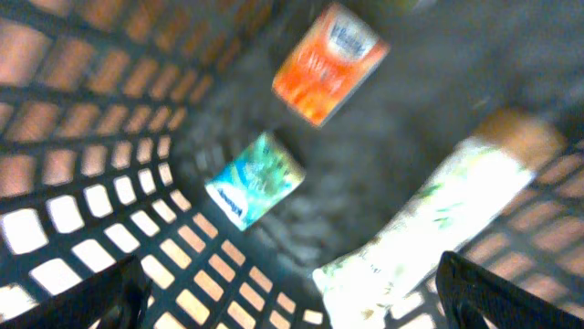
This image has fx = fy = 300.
If the small blue pack at (256, 178) were pushed sideways until it fit snugly against the long white pack at (429, 229), which way would it travel in the photo, right or left?
right

Would a gripper moving from the small blue pack at (256, 178) to the long white pack at (429, 229) need to go rightward in the frame?
yes

